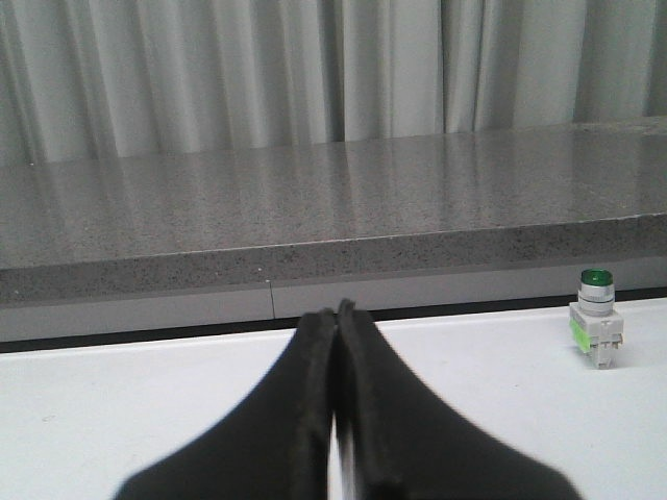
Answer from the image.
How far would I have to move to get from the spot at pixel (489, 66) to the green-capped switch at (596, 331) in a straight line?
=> 30.6 in
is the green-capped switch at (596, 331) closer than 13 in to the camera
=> nope
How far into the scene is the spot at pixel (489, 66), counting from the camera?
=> 42.2 in
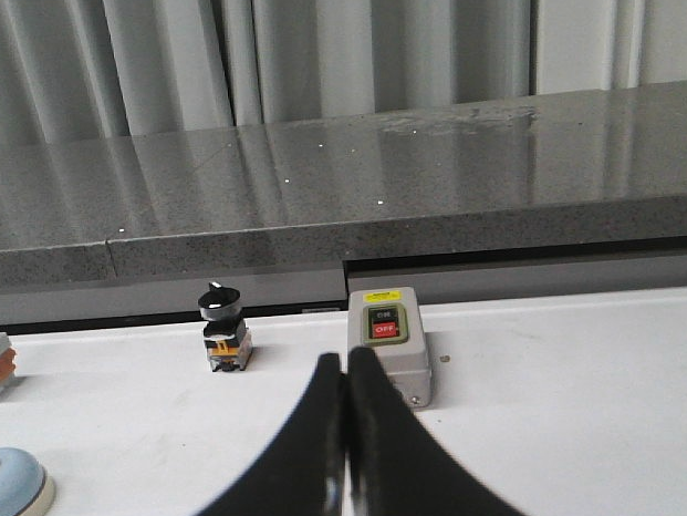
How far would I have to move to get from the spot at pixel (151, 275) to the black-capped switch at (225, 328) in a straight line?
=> 5.5 in
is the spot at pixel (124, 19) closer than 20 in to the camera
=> nope
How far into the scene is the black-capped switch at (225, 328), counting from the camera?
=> 17.8 in
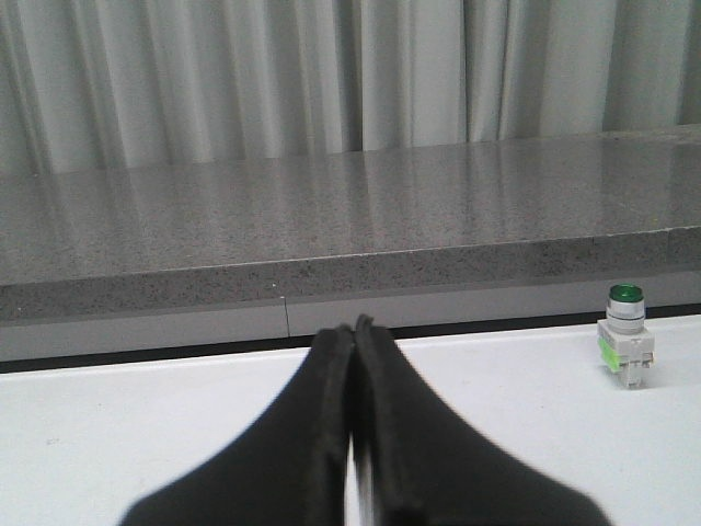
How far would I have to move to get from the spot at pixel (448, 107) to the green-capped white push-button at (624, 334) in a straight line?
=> 29.0 in
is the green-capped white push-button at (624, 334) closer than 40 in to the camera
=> yep
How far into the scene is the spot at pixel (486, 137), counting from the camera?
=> 43.7 in
